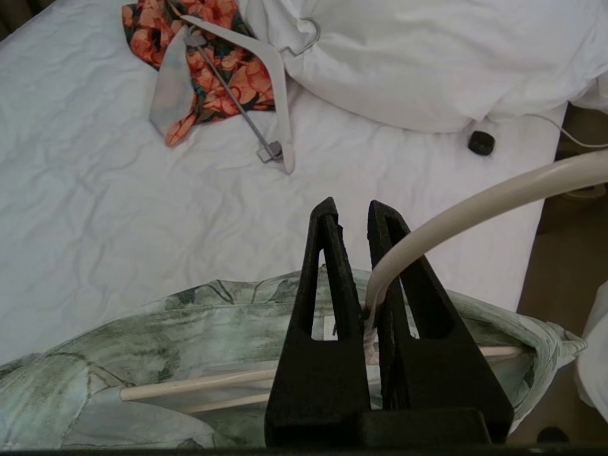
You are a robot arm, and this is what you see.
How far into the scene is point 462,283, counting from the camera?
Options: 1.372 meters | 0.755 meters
0.755 meters
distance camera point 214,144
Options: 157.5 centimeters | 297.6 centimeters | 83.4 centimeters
83.4 centimeters
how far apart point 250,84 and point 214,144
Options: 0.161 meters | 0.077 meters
0.161 meters
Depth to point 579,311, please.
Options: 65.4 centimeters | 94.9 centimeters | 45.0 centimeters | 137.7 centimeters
137.7 centimeters
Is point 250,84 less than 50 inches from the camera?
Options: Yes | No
Yes
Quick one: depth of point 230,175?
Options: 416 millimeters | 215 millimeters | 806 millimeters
806 millimeters
